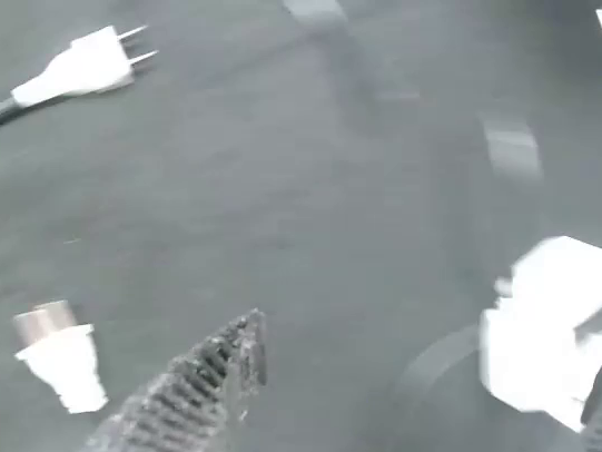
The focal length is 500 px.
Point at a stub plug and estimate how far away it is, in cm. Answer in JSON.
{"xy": [62, 362], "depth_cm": 24.9}
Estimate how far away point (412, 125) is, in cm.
30.3
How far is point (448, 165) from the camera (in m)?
0.31
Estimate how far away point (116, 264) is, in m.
0.26
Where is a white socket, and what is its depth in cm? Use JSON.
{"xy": [558, 334], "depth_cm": 30.6}
